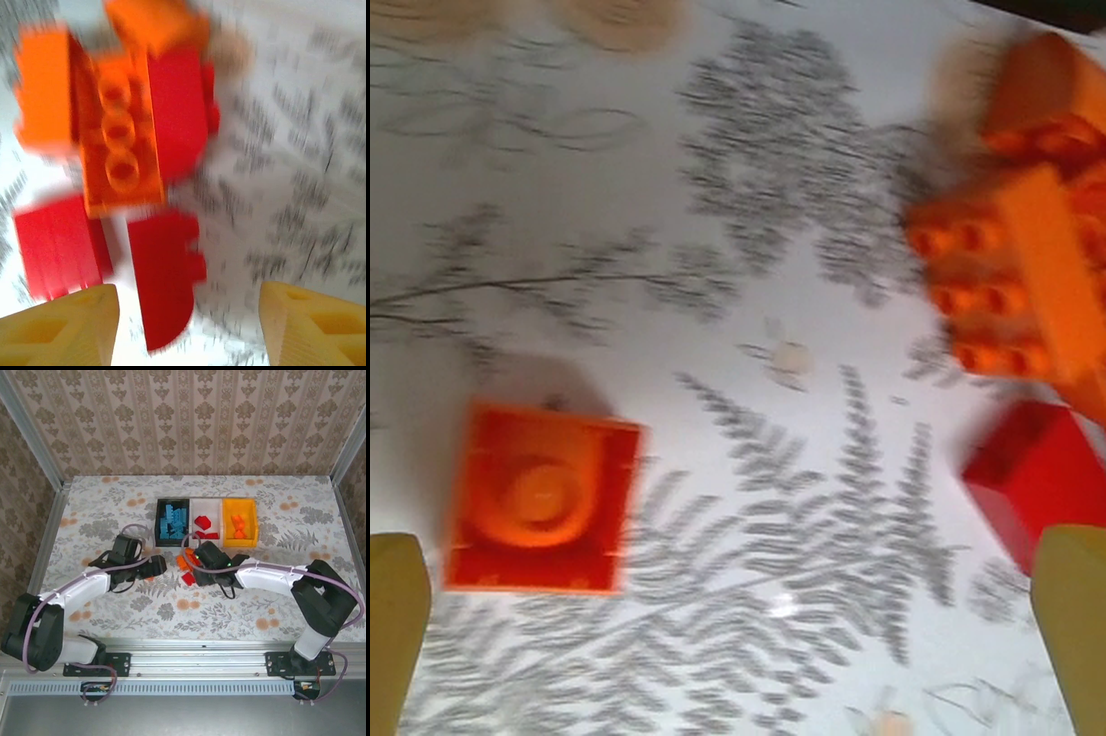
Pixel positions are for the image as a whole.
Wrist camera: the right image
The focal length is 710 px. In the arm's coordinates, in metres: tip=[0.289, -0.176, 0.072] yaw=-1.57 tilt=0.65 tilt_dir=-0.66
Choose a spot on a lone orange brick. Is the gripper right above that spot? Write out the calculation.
Lone orange brick: pixel (539, 498)
Going straight down, the gripper lands at: (637, 498)
Error right in the image ≈ -0.017 m
Error up in the image ≈ 0.002 m
Image right, in the arm's axes = (cos(yaw), sin(yaw)) = (cos(-1.57), sin(-1.57)) = (0.001, -1.000)
Image up, in the arm's axes = (-sin(yaw), cos(yaw)) = (1.000, 0.001)
Move = error right × image right + error up × image up = -0.017 × (0.001, -1.000) + 0.002 × (1.000, 0.001) = (0.002, 0.017) m
New position = tip + move = (0.289, -0.176) + (0.002, 0.017) = (0.291, -0.159) m
Distance to move = √(0.002² + 0.017²) = 0.017 m
Lined up (within 0.02 m)? 0.017 < 0.02, so yes
